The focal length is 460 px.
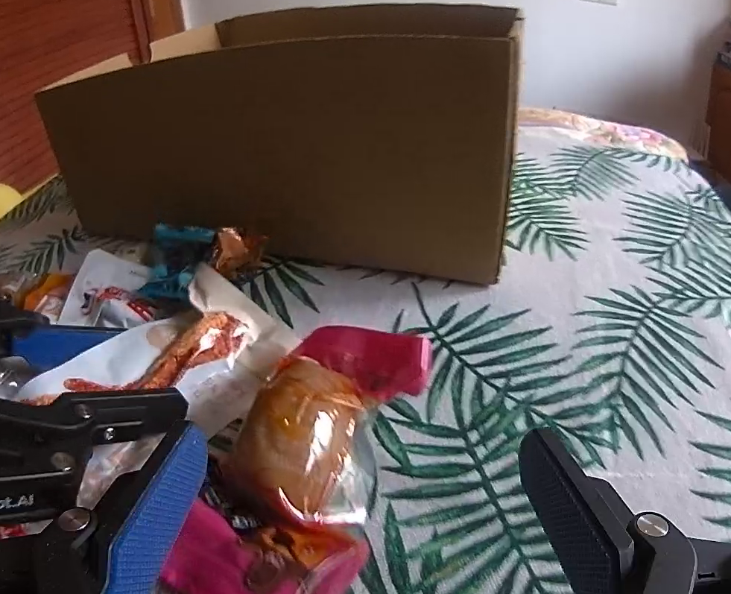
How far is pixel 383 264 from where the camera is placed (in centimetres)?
24.0

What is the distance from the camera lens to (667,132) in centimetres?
170.4

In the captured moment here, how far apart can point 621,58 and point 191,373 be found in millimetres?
2117

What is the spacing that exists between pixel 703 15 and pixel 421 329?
2.184 meters

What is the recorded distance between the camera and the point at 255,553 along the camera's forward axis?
0.105 meters

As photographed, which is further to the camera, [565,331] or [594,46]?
[594,46]

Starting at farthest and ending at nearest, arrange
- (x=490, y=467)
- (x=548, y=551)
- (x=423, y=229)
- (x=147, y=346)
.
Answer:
1. (x=423, y=229)
2. (x=147, y=346)
3. (x=490, y=467)
4. (x=548, y=551)

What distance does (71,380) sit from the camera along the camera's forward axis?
0.163m

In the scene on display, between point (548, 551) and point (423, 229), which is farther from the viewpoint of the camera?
point (423, 229)

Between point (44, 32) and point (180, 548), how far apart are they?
1153mm

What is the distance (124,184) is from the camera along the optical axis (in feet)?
0.849

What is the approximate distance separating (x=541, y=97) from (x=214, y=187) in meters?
1.976

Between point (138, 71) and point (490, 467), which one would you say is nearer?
point (490, 467)

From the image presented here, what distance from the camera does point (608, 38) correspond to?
153.4 cm

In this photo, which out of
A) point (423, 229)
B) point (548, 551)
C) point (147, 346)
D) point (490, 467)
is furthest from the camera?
point (423, 229)

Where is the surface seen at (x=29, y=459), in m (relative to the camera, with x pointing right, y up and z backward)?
(-0.090, -0.043, -0.093)

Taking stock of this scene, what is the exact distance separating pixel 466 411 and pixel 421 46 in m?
0.143

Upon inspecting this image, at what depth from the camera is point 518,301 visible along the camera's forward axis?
0.717 ft

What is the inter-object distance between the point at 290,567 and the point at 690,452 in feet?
0.502

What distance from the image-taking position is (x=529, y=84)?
1.787 metres

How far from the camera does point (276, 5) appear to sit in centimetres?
179.7

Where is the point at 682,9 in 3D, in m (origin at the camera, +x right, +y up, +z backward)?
(1.359, 1.236, -1.319)

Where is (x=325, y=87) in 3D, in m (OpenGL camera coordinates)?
(-0.017, 0.090, -0.182)
